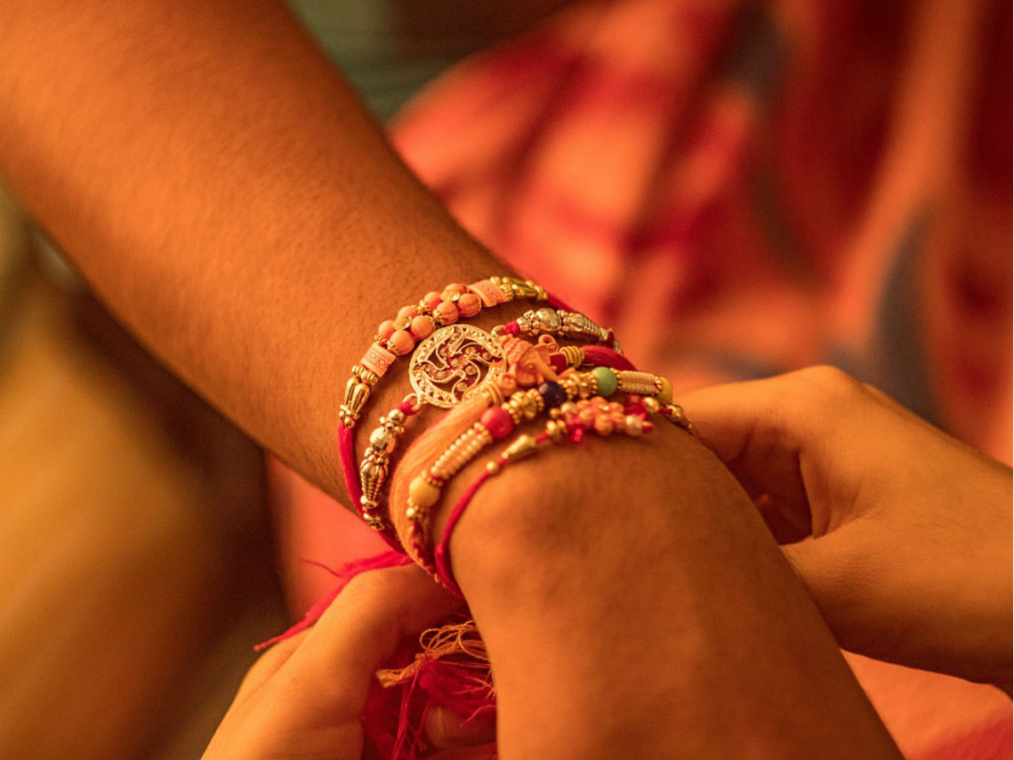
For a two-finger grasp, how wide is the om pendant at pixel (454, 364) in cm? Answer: 2.2
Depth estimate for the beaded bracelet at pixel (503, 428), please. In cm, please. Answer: 29.5
